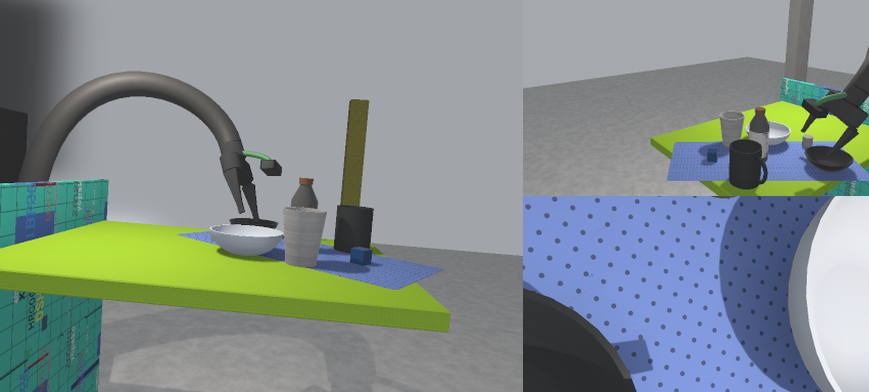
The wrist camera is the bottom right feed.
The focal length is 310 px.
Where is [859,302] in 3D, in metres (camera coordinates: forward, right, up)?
(0.222, 0.105, -0.006)

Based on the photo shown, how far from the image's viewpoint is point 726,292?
187 mm

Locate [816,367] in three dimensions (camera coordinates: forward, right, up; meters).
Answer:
(0.156, 0.055, -0.035)

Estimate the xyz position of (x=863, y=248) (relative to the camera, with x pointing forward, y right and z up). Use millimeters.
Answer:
(228, 108, 29)

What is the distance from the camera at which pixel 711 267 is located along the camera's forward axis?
0.184m

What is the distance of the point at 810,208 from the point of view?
8.67 inches

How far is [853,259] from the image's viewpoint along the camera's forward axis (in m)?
0.224

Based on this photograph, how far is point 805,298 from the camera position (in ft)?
0.498

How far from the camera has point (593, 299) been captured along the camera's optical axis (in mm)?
153

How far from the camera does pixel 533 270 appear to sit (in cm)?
14.2

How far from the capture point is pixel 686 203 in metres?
0.183

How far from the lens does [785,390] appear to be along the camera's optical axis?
7.69 inches
